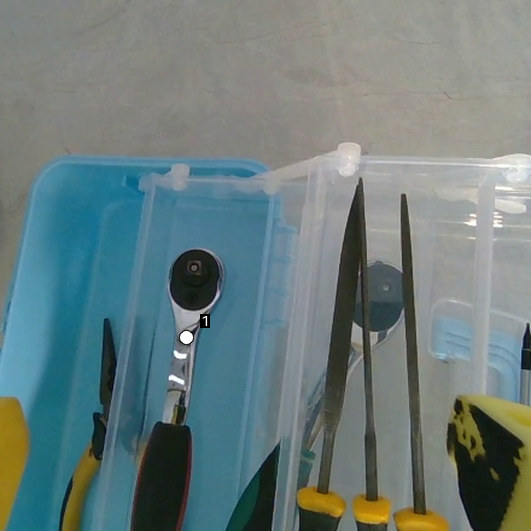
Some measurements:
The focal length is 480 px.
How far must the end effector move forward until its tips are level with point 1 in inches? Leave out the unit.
4.4
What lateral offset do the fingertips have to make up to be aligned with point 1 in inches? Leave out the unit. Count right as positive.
-0.8
